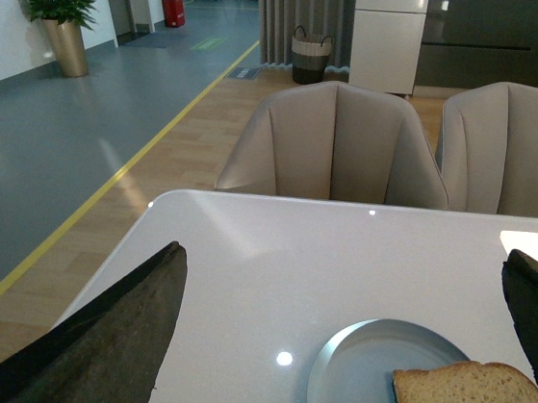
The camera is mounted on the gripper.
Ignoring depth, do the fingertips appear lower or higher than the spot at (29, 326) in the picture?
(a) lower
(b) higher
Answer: (b) higher
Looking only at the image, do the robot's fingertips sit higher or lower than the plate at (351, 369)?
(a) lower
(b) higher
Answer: (b) higher
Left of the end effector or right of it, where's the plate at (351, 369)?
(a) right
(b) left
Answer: (a) right
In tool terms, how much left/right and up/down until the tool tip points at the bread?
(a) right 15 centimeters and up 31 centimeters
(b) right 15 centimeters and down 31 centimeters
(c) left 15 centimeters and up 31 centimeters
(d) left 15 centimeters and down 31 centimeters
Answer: (b) right 15 centimeters and down 31 centimeters
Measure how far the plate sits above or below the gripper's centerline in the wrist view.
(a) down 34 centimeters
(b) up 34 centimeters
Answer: (a) down 34 centimeters
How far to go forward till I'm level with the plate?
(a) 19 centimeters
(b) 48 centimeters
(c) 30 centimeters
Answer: (a) 19 centimeters
